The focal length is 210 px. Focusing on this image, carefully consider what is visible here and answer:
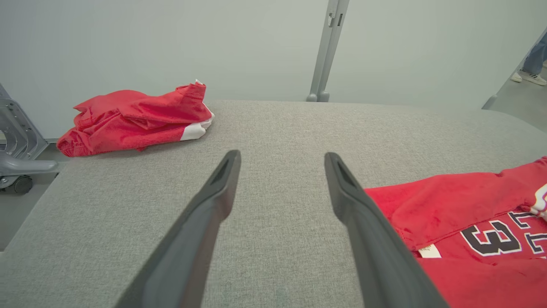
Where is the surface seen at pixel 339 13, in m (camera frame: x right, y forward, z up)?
(0.199, 0.603, 0.393)

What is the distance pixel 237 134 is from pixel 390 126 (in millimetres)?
295

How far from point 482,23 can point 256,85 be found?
830mm

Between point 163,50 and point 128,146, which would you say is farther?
point 163,50

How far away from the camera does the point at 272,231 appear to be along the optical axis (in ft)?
0.75

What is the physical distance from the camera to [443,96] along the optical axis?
88.1 cm

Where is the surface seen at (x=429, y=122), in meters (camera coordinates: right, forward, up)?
(0.333, 0.434, 0.053)

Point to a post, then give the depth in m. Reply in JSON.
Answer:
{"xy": [326, 51], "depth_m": 0.669}

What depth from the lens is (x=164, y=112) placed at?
0.28 metres

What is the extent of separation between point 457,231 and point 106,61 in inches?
32.83

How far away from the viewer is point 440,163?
32.8 centimetres

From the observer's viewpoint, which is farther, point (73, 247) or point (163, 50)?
point (163, 50)

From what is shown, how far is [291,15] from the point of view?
58.3 centimetres

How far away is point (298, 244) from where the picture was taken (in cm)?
22.1

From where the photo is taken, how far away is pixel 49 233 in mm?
212

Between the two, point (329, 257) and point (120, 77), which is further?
point (120, 77)

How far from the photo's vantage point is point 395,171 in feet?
1.00

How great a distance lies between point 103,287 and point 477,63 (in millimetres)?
1249
